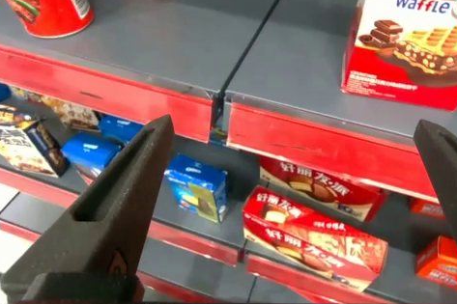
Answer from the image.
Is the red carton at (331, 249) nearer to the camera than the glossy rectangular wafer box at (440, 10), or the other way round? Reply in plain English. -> Between the glossy rectangular wafer box at (440, 10) and the red carton at (331, 249), the one more in the foreground is the glossy rectangular wafer box.
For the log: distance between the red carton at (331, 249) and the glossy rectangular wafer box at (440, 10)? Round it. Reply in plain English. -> The red carton at (331, 249) and the glossy rectangular wafer box at (440, 10) sit about 0.39 m from each other.
